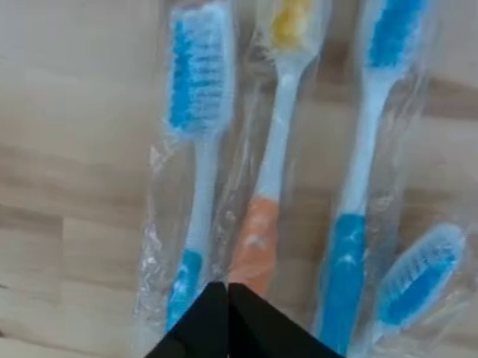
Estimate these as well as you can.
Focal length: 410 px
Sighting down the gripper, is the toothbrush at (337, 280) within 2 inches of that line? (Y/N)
Y
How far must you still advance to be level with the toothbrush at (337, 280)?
1.2 centimeters in the pointing direction.
